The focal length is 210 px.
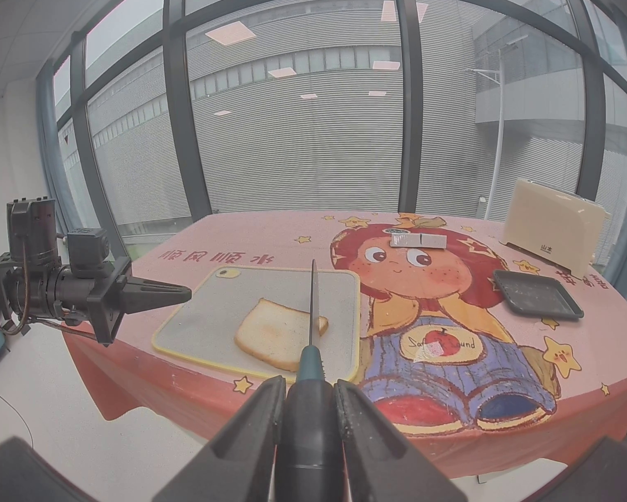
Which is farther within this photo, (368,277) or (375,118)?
(375,118)

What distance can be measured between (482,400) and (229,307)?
1.020ft

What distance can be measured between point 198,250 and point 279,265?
0.226m

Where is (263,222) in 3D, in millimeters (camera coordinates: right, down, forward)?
(-142, -80, 595)

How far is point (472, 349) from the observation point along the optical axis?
0.186 metres

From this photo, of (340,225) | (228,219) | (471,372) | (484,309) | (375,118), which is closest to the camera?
(471,372)

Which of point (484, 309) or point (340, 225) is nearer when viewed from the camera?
point (484, 309)

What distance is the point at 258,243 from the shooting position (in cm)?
47.0

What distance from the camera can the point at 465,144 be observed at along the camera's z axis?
3.330ft

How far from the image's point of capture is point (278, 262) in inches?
15.13

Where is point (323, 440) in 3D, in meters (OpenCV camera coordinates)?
(0.004, 0.065, 0.057)

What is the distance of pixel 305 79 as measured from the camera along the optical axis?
1036mm

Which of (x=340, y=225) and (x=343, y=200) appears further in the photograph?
(x=343, y=200)

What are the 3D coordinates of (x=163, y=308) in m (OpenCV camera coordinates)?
(-0.229, 0.084, 0.276)

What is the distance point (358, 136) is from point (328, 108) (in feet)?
0.757

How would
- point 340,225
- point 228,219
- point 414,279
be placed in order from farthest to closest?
1. point 228,219
2. point 340,225
3. point 414,279

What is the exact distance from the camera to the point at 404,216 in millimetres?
578

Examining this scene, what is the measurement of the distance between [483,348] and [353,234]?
1.132ft

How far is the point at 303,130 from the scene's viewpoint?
117.3 centimetres

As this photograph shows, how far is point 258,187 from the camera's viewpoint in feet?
4.322

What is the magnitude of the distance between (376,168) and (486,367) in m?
1.219

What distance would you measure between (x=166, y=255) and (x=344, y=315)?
44.8 cm

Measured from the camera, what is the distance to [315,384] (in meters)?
0.081
